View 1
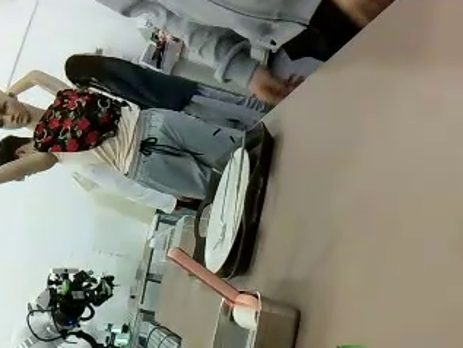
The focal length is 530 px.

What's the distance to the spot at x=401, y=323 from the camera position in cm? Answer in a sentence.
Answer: From the viewpoint of this photo, the spot at x=401, y=323 is 42.3cm away.
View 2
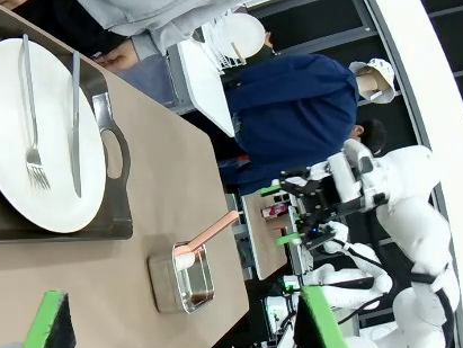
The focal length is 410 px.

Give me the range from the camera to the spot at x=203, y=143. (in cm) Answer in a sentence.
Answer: In this image, the depth of the spot at x=203, y=143 is roughly 124.6cm.
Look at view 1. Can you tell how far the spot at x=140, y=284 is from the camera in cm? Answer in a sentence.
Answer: Along the camera's viewing axis, the spot at x=140, y=284 is 434.4cm out.
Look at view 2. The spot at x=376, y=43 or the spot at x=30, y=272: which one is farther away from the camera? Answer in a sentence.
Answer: From the camera's viewpoint, the farther of the spot at x=376, y=43 and the spot at x=30, y=272 is the spot at x=376, y=43.
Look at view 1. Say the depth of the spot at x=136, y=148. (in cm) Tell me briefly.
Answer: The spot at x=136, y=148 lies at roughly 193.4cm from the camera.
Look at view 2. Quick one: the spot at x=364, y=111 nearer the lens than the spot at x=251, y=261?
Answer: nope
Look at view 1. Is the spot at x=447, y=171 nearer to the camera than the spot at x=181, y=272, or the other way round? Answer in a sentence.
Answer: Of the spot at x=181, y=272 and the spot at x=447, y=171, nearest the camera position is the spot at x=447, y=171.
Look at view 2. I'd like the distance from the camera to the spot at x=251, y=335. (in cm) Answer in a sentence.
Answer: Looking through the camera, the spot at x=251, y=335 is about 207.1cm away.
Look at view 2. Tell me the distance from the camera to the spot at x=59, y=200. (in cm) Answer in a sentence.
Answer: The range from the camera to the spot at x=59, y=200 is 47.0cm.
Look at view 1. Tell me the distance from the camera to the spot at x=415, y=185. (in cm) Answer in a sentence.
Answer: In camera coordinates, the spot at x=415, y=185 has a depth of 46.5cm.
